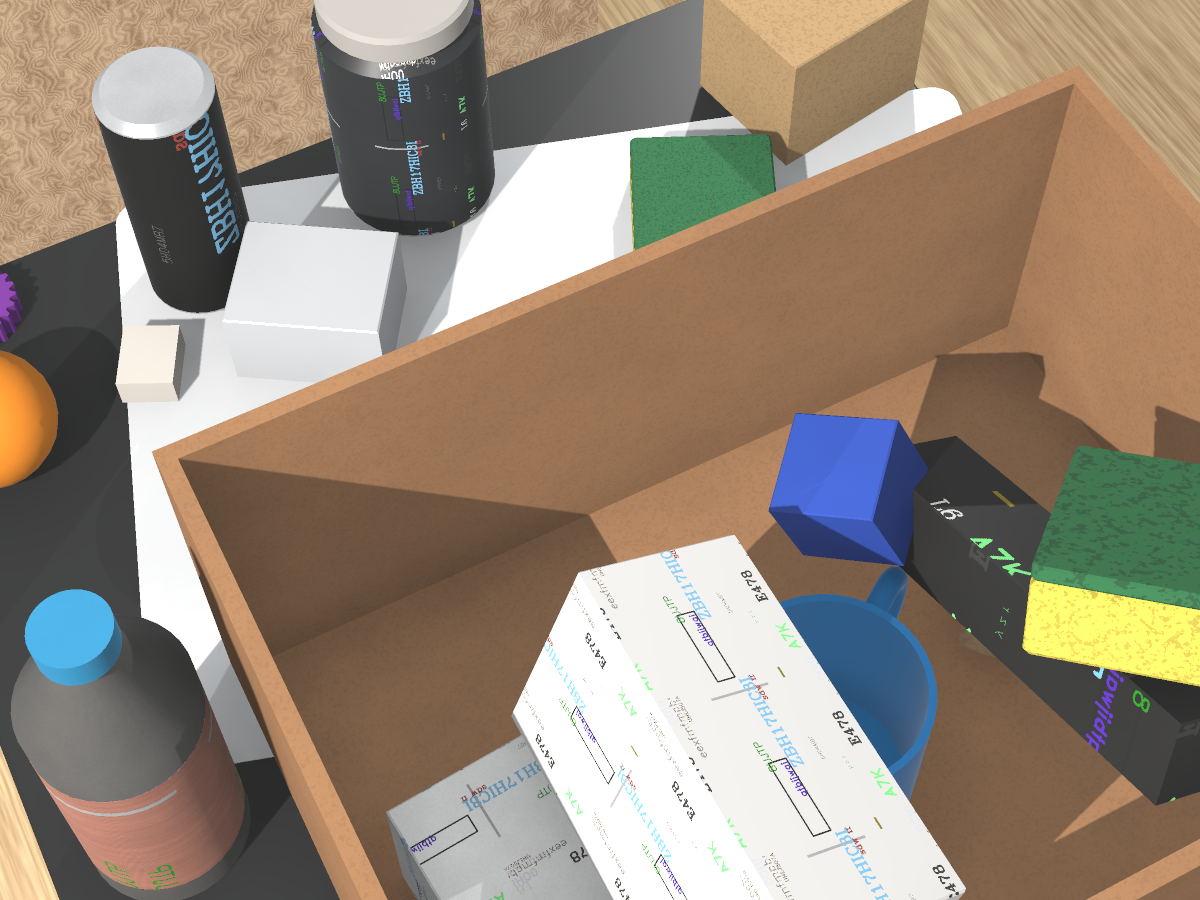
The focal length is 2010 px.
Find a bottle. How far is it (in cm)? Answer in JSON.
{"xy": [129, 748], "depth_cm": 70.1}
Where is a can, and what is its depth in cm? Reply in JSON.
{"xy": [174, 172], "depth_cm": 87.3}
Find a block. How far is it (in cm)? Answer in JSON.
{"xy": [150, 363], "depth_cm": 92.9}
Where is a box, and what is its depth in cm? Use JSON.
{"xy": [313, 300], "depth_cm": 91.1}
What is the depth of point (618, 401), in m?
0.833
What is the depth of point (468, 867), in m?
0.738
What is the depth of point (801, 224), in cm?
79.4
